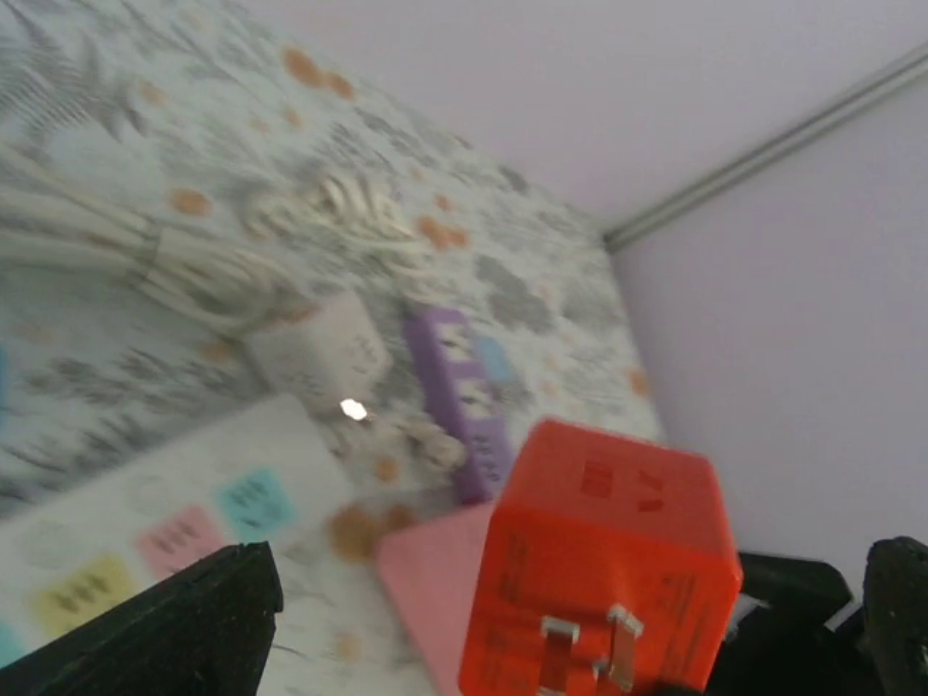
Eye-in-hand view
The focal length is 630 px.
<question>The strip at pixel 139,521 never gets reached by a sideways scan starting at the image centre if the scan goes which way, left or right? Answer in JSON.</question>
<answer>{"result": "right"}</answer>
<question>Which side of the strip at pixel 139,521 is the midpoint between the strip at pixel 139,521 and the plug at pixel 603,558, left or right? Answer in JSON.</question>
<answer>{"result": "right"}</answer>
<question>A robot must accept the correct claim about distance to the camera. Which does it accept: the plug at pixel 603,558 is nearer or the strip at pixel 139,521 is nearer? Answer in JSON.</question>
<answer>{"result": "the plug is nearer"}</answer>
